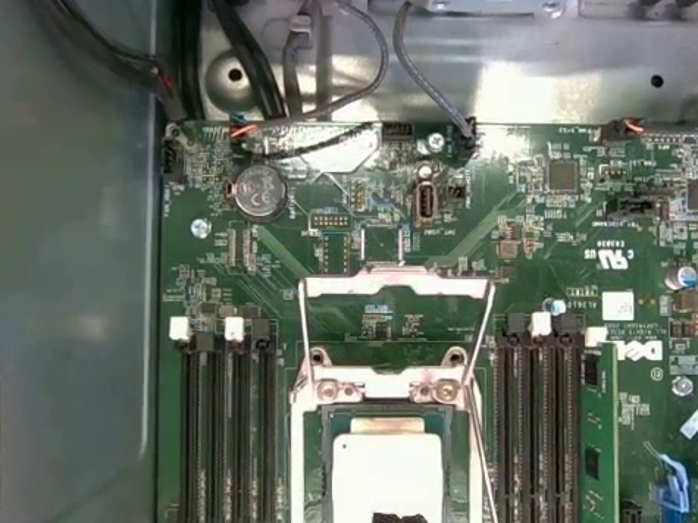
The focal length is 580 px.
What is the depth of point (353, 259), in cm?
23.4
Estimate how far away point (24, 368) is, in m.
0.142
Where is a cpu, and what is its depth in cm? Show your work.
Position in the image: (390, 473)
Endpoints: (331, 490), (443, 490)
Size in the image = 443 - 331 = 112 px
Actual size ≈ 4.3 cm
Depth = focal length × actual size / size in the image = 580 × 4.3 / 112 = 22.3 cm
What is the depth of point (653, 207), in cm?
23.2
